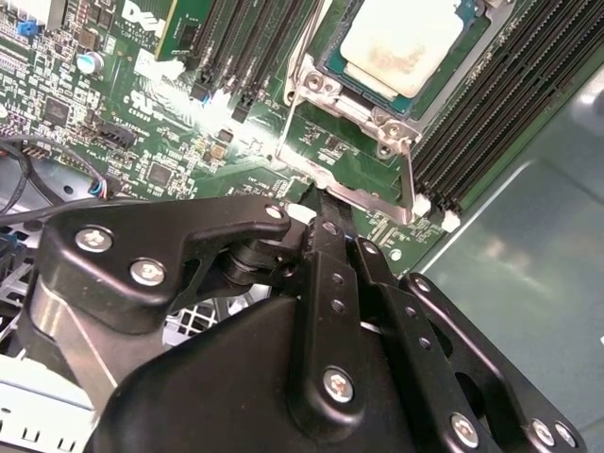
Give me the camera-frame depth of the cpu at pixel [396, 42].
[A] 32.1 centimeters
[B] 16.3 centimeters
B
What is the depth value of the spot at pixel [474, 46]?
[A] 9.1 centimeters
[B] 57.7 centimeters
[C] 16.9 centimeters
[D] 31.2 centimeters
C
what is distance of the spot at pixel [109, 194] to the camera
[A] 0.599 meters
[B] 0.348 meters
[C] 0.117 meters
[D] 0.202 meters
D
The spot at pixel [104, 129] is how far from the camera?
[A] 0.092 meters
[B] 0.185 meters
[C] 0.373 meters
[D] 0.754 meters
B
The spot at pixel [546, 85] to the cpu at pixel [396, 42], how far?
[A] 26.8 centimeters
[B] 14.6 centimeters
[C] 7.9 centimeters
C
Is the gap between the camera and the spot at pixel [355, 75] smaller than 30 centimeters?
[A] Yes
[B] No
A
